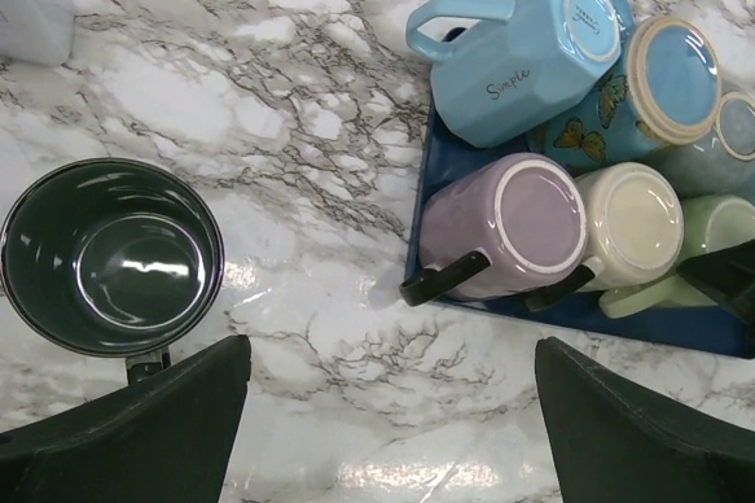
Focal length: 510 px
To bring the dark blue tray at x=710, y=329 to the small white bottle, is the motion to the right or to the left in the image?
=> left
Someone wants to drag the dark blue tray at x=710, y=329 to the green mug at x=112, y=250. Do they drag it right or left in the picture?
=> left
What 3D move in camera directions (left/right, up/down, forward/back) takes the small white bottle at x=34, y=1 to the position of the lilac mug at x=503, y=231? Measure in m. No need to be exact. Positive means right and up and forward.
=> (0.24, -0.11, 0.04)
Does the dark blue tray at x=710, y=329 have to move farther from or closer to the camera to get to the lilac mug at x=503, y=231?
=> closer
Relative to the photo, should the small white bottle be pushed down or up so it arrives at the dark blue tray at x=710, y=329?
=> down
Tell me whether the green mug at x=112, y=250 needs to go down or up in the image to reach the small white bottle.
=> up
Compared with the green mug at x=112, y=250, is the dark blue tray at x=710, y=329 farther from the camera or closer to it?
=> farther
